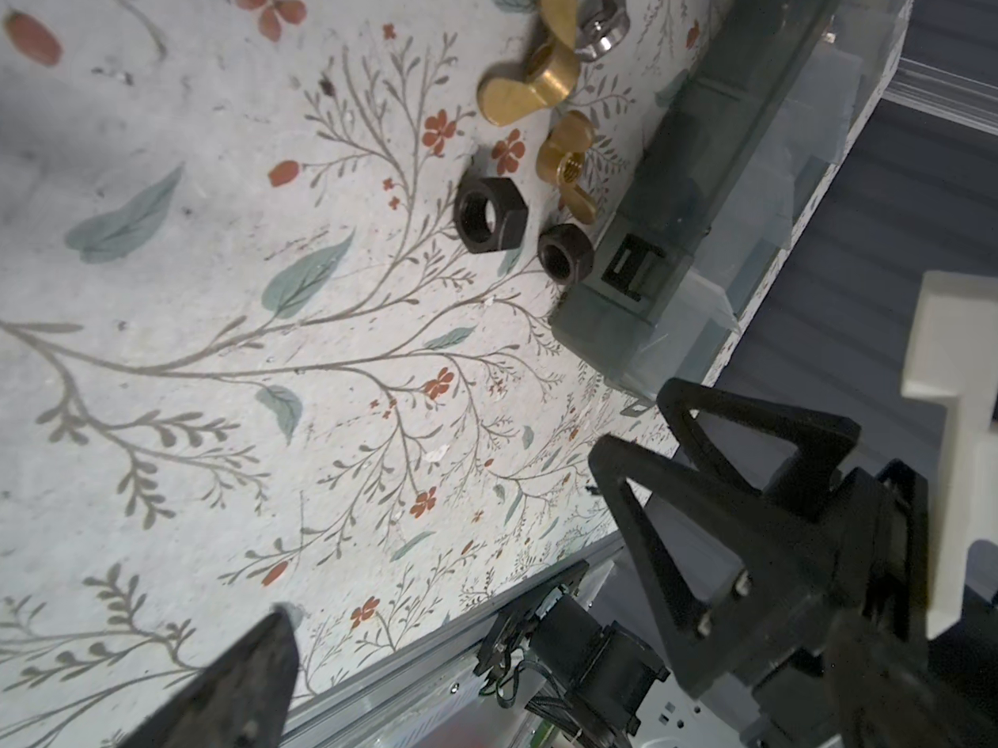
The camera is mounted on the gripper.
Robot: what's my move to the brass wing nut @ (505, 97) in my own frame, on all axes? Answer in a sentence.
The arm brings its fingertips to the brass wing nut @ (505, 97) by translating the gripper 16 mm to the left, 75 mm up and 127 mm forward.
